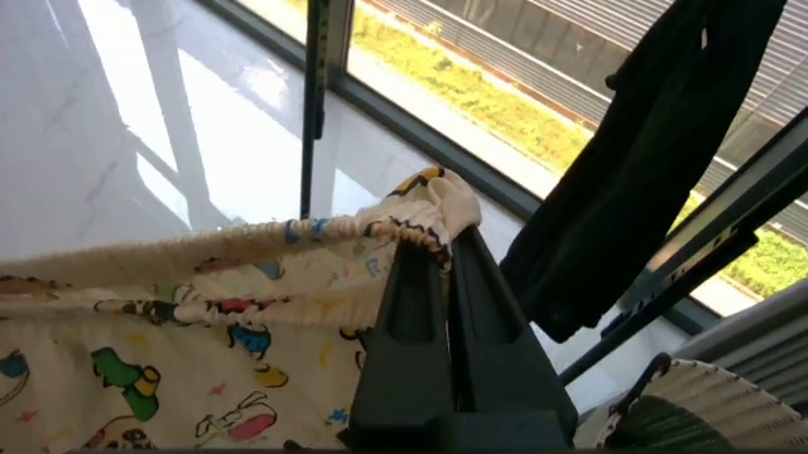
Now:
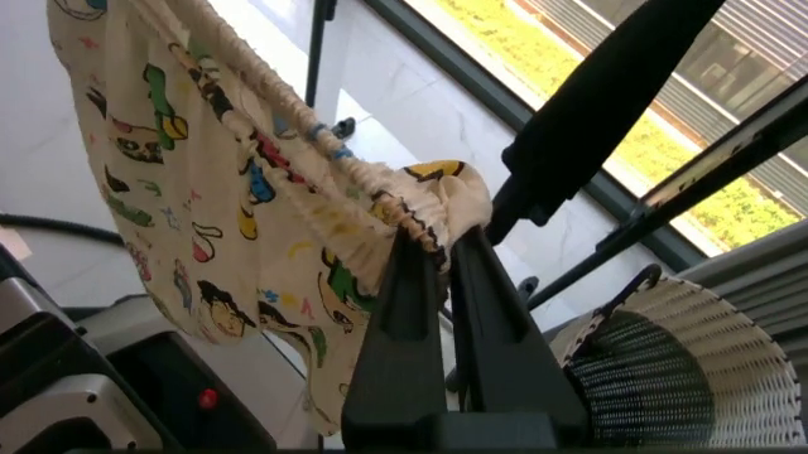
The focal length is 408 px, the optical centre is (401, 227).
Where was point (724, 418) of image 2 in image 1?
out of view
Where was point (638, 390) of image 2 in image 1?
out of view
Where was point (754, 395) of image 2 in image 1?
out of view
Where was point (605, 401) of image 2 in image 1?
out of view
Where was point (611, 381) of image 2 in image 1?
out of view
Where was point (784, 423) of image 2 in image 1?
out of view
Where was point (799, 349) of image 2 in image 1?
out of view
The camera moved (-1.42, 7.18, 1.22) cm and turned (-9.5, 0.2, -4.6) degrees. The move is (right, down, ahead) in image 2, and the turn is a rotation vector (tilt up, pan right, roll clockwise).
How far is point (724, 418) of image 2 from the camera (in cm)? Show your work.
Same point in image 1: out of view, so can't triangulate
Depth ~ 97.0 cm
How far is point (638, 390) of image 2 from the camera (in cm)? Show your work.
Same point in image 1: out of view, so can't triangulate
Depth ~ 118.3 cm
